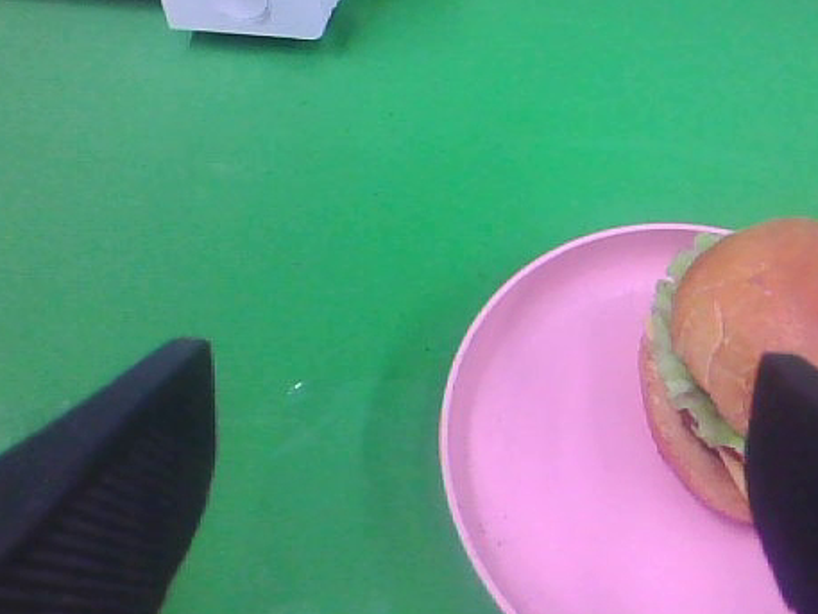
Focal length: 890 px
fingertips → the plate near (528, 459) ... 26.7 centimetres
